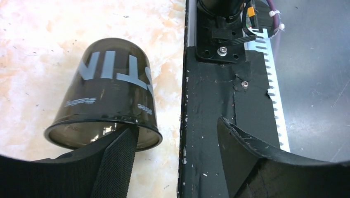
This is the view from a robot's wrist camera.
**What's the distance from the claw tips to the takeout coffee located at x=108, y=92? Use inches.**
2.3 inches

